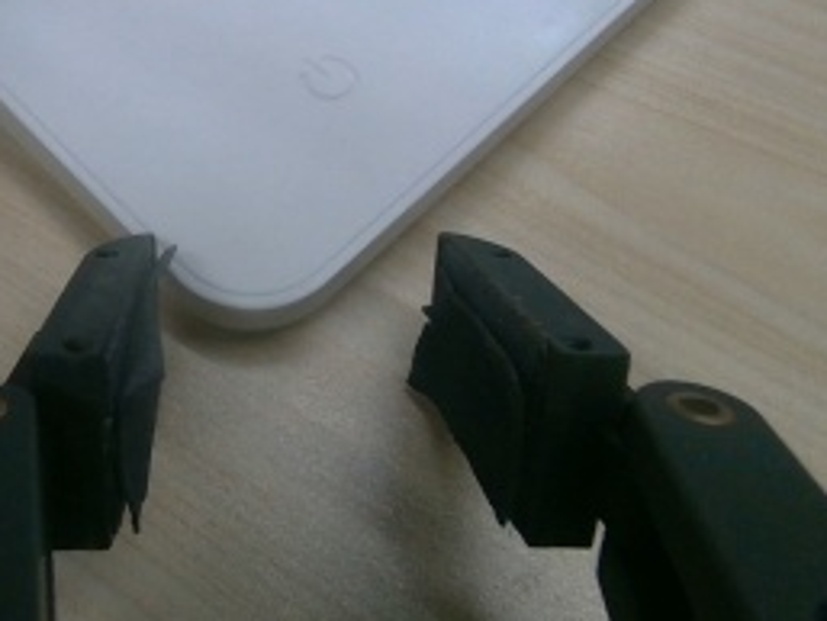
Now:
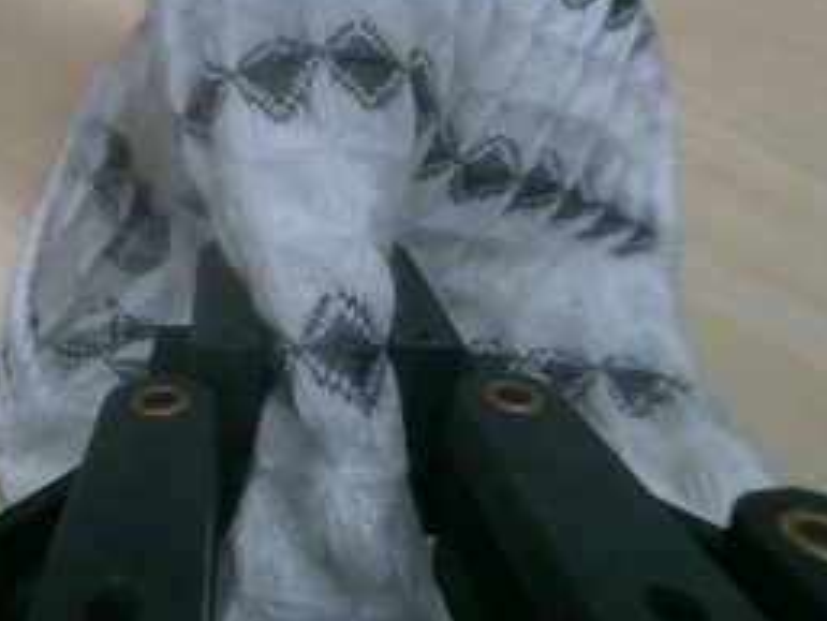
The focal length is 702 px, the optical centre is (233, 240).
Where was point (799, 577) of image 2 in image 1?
on the gripper
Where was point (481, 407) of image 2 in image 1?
on the gripper
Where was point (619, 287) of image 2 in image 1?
out of view
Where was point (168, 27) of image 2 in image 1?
moved
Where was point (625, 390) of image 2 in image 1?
out of view
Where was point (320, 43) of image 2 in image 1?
out of view
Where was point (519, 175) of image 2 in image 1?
out of view
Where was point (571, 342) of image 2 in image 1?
out of view
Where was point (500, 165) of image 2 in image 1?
out of view
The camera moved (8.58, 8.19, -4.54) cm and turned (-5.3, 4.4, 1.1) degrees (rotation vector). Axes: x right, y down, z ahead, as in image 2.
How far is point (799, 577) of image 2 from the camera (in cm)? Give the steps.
In image 1: it moves with the camera, so can't triangulate
Estimated depth ≈ 5.1 cm
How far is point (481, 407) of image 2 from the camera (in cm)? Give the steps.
In image 1: it moves with the camera, so can't triangulate
Estimated depth ≈ 7.0 cm
